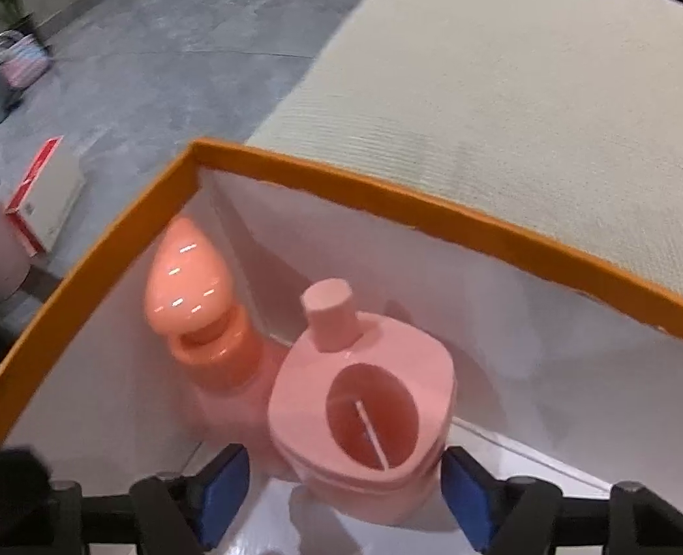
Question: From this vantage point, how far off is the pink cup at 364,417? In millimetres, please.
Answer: Seen from the camera, the pink cup at 364,417 lies at a depth of 120 mm.

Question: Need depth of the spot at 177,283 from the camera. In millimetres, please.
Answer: Relative to the camera, the spot at 177,283 sits at a depth of 114 mm.

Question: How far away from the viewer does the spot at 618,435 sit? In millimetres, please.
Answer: The spot at 618,435 appears at a camera distance of 128 mm.

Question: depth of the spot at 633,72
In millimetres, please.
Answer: The spot at 633,72 lies at roughly 198 mm from the camera.

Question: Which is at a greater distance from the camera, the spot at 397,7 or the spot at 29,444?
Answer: Between the spot at 397,7 and the spot at 29,444, the more distant from the lens is the spot at 397,7.

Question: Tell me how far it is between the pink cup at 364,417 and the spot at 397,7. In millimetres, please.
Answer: The 3D distance between the pink cup at 364,417 and the spot at 397,7 comes to 238 mm.

